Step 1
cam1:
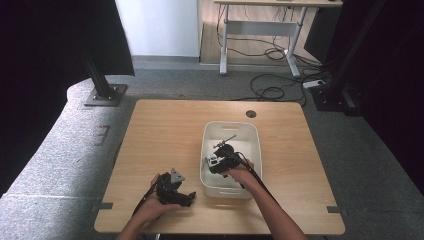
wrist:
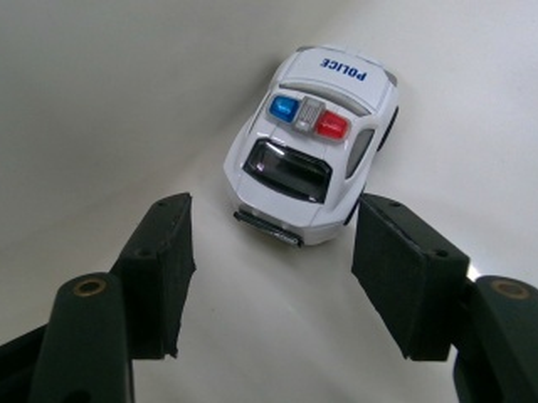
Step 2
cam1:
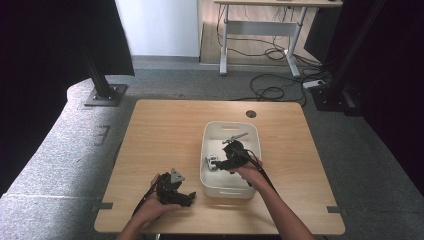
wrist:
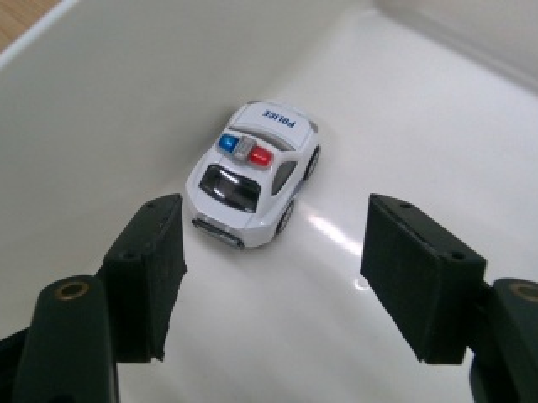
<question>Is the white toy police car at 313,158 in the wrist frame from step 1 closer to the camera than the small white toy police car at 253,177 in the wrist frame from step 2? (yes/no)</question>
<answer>Yes.</answer>
